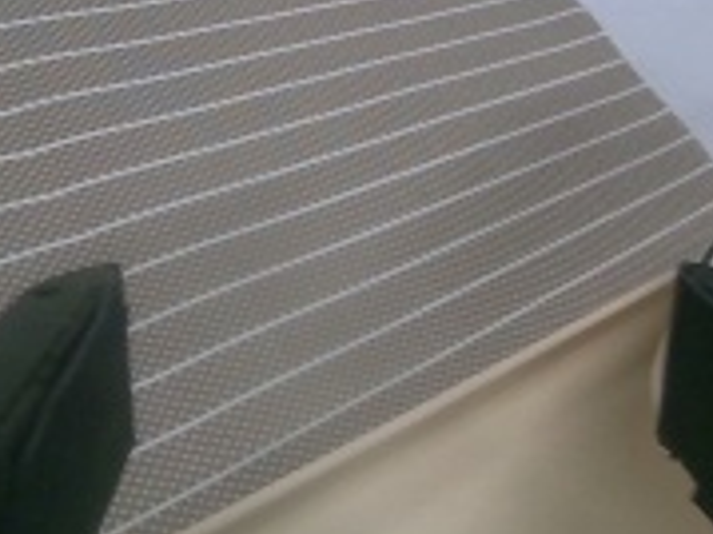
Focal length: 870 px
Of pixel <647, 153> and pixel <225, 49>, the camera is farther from pixel <647, 153>.
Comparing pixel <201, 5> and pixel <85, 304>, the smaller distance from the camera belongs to pixel <85, 304>.
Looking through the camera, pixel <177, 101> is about twenty-three centimetres away.
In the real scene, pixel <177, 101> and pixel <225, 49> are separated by three centimetres, point to point.
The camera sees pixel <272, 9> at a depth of twenty-six centimetres.
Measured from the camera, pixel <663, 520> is twenty-two centimetres away.
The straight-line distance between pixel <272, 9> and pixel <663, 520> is eighteen centimetres.
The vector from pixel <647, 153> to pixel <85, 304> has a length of twenty-five centimetres.
